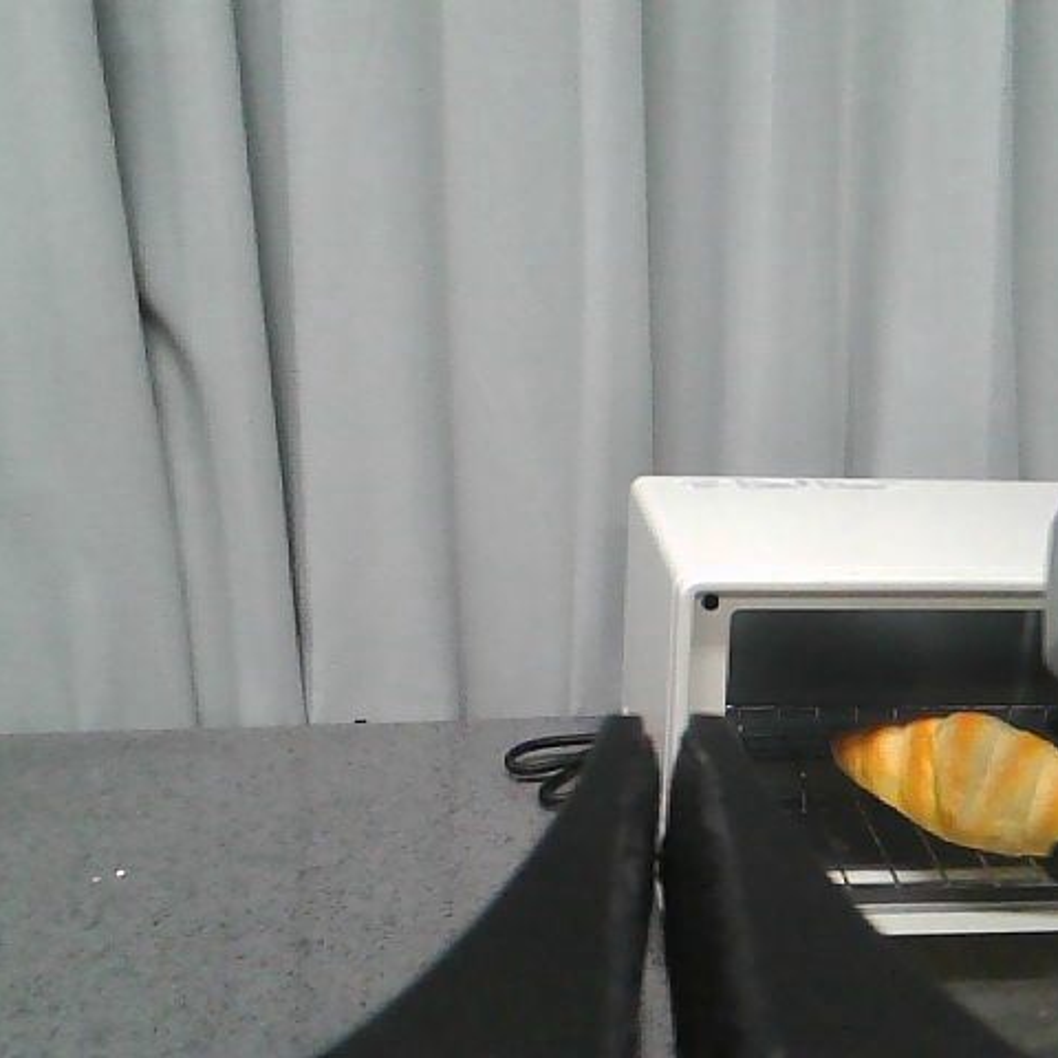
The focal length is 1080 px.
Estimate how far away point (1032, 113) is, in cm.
76.1
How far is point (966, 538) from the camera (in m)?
0.57
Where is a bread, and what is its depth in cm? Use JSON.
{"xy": [990, 787], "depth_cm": 50.7}
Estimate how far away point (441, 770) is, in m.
0.71
